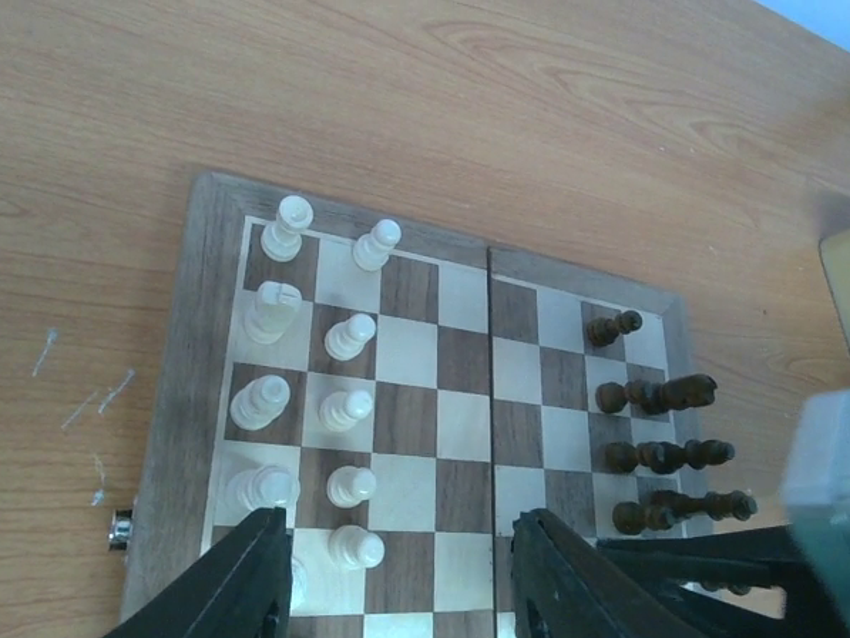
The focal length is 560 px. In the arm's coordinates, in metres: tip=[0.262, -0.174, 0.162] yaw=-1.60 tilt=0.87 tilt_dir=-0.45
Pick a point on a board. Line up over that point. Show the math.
Board: pixel (443, 319)
Spot straight below the gripper: (242, 539)
Error right in the image ≈ 0.079 m
Error up in the image ≈ 0.097 m
Image right, in the arm's axes = (cos(yaw), sin(yaw)) = (cos(-1.60), sin(-1.60)) = (-0.029, -1.000)
Image up, in the arm's axes = (-sin(yaw), cos(yaw)) = (1.000, -0.029)
Move = error right × image right + error up × image up = 0.079 × (-0.029, -1.000) + 0.097 × (1.000, -0.029) = (0.095, -0.082) m
Goal = tip + move = (0.262, -0.174) + (0.095, -0.082) = (0.357, -0.256) m
Length of the move = √(0.095² + (-0.082)²) = 0.125 m
Already lined up (within 0.02 m)? 0.125 ≥ 0.02, so no
